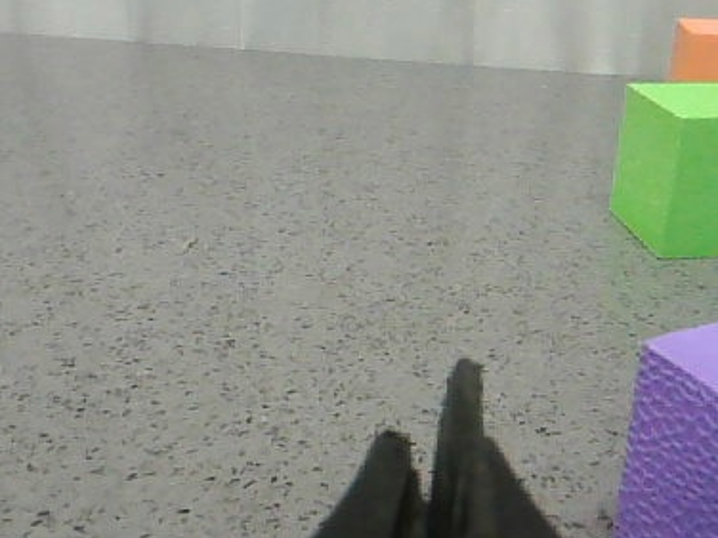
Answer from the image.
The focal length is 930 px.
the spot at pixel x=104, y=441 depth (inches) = 11
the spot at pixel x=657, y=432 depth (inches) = 8
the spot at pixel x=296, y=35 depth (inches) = 29
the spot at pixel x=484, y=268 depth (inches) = 15
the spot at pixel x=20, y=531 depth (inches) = 9
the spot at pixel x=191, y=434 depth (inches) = 11
